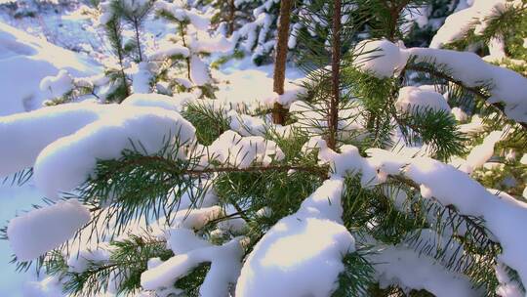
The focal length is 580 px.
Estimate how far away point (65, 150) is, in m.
1.02
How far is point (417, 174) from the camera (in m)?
1.27
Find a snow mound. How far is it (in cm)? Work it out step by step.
Position in the image: (45, 229)
Edge pixels: (11, 245), (86, 208)
Span in the image = √((86 - 11)² + (245 - 208)²) = 84 px
Physical span ≈ 16.3 cm
Distance = focal length · physical span / span in the image = 580 · 16.3 / 84 = 112.5 cm
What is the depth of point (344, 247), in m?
1.02
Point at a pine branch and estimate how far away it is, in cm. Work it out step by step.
Position in the image: (459, 83)
Edge pixels: (410, 63), (526, 123)
Span in the image = √((526 - 410)² + (123 - 63)²) = 131 px
Physical span ≈ 34.3 cm
Distance = focal length · physical span / span in the image = 580 · 34.3 / 131 = 151.9 cm
